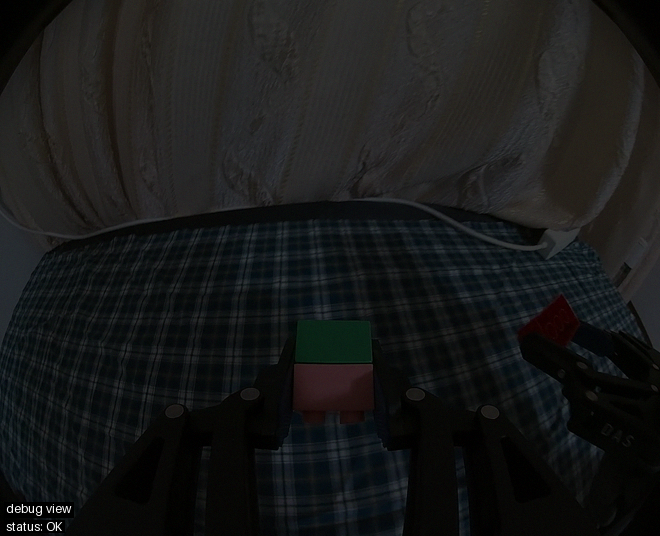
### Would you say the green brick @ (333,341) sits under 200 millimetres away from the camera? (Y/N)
Y

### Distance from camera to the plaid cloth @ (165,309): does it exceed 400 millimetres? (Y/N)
N

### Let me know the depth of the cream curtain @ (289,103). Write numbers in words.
two hundred thirty-one millimetres

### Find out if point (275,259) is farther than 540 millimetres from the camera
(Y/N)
N

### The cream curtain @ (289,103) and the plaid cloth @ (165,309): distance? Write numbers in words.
two hundred fifty-four millimetres

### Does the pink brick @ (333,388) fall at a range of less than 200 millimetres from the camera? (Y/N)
Y

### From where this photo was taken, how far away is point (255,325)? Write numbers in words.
two hundred nine millimetres

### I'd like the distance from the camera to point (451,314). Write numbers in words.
two hundred twenty-seven millimetres

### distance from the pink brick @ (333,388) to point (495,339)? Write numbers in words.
one hundred ninety-nine millimetres

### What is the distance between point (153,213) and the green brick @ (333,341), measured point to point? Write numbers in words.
three hundred sixty-four millimetres

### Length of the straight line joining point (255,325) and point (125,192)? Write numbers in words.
three hundred four millimetres

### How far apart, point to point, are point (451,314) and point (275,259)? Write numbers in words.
one hundred eighty-nine millimetres

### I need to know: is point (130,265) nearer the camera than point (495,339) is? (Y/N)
N

